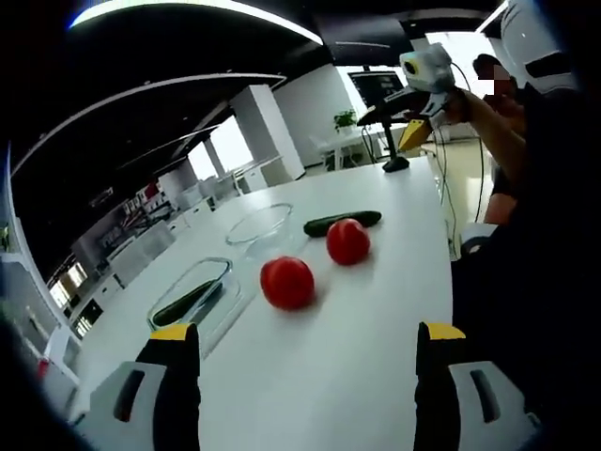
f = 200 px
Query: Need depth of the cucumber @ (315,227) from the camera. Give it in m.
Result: 0.393 m.
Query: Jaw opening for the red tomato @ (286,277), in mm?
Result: It's about 70 mm across.
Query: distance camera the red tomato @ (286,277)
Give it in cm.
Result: It's 23.9 cm away.
